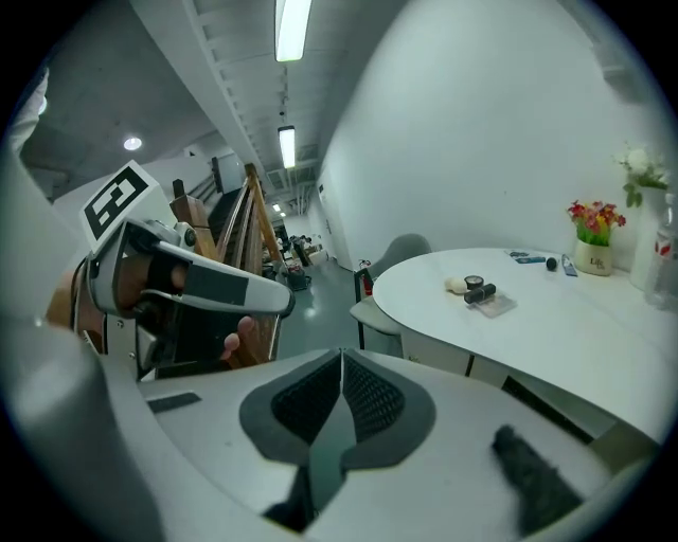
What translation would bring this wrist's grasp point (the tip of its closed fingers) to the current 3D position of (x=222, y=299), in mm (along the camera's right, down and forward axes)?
(-70, -35, -20)

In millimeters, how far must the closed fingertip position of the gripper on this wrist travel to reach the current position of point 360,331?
1106

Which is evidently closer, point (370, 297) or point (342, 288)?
point (370, 297)

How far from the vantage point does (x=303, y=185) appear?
384.3 centimetres

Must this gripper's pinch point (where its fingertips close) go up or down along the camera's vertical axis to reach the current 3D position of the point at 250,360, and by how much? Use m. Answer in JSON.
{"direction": "down", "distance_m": 0.417}

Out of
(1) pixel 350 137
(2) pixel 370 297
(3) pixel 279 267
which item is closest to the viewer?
(2) pixel 370 297

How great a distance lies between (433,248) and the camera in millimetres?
924

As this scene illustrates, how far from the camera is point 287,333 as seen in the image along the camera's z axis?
1648 millimetres

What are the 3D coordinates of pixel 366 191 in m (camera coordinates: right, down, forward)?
(0.219, -0.804, 1.522)

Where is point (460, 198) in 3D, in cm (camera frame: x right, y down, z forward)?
(55.9, -34.6, 63.5)

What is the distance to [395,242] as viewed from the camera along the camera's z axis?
105.3 cm

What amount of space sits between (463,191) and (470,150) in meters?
0.19

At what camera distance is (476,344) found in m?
0.20

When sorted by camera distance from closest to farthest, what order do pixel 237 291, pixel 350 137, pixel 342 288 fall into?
pixel 237 291 < pixel 350 137 < pixel 342 288

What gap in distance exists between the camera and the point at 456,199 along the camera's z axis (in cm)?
66.0

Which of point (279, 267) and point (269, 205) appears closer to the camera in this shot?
point (279, 267)

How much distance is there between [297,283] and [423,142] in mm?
2645

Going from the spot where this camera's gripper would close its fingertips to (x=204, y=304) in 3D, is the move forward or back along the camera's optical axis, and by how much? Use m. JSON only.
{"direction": "back", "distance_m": 0.027}

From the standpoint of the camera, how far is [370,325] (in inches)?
32.00

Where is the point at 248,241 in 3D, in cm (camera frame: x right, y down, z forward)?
(-96.8, -28.4, 145.9)

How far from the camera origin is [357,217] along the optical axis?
77.25 inches

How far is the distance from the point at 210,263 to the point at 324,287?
2746 mm

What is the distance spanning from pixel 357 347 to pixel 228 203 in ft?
13.62

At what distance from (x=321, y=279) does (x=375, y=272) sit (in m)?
2.24

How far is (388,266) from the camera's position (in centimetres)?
109.7

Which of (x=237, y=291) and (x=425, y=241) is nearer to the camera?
(x=237, y=291)

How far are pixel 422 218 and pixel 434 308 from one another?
80.5 centimetres
